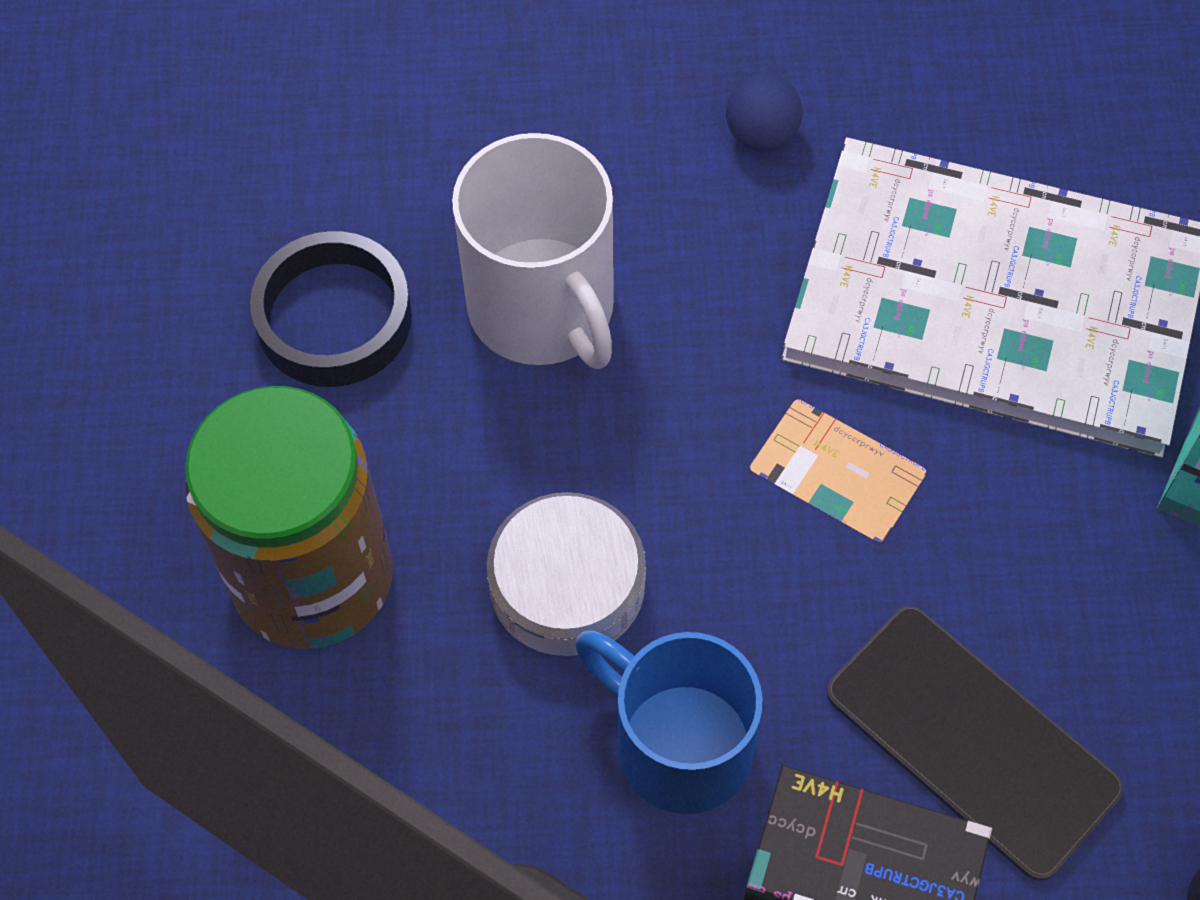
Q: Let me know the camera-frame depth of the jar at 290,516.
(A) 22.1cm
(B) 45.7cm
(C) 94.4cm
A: (C) 94.4cm
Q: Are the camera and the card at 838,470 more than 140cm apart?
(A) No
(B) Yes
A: (A) No
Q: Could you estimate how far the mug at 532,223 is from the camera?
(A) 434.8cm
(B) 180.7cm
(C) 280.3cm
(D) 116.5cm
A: (D) 116.5cm
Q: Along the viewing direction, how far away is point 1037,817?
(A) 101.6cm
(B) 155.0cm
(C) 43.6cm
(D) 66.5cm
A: (A) 101.6cm
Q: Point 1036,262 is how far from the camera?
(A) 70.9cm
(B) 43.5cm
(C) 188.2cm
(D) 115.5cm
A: (D) 115.5cm
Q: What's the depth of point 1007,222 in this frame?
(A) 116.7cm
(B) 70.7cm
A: (A) 116.7cm
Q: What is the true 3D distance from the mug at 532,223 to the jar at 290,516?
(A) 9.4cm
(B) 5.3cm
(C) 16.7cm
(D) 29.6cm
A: (D) 29.6cm
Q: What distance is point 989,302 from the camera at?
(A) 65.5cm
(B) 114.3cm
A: (B) 114.3cm
